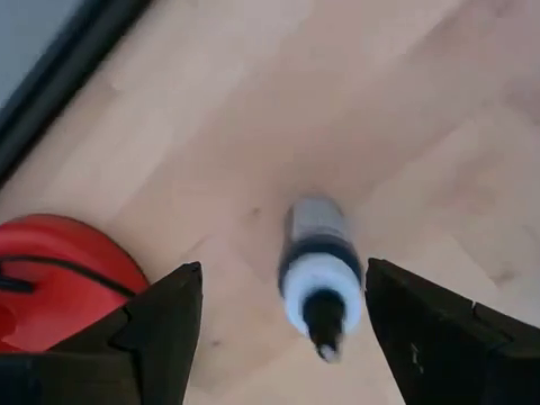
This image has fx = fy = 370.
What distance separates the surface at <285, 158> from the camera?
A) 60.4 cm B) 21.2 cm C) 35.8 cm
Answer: B
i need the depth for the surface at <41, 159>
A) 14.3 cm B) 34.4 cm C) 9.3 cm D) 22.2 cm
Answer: D
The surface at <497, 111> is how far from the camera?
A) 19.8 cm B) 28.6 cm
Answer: A
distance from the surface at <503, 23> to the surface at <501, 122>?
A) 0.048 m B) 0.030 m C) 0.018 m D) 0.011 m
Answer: A
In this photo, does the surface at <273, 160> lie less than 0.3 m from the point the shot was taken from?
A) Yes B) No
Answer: A
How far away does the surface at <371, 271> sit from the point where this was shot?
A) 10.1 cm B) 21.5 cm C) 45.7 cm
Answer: A
